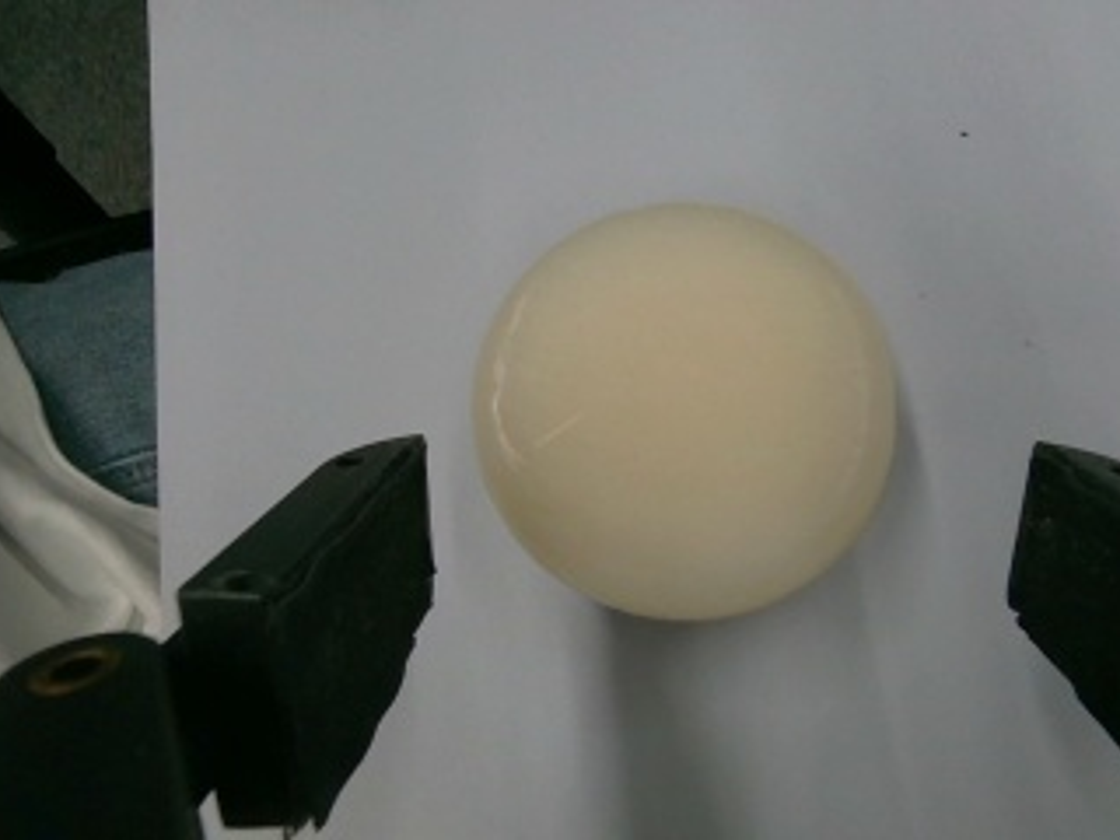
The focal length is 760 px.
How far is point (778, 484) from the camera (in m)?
0.105
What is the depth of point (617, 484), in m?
0.107
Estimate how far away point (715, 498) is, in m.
0.105
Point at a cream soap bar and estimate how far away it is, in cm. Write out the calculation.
Location: (687, 407)
Edges: (474, 411), (894, 411)
Apparent size = 894 - 474 = 420 px
True size: about 6.2 cm
Depth = focal length * true size / apparent size = 760 * 6.2 / 420 = 11.2 cm
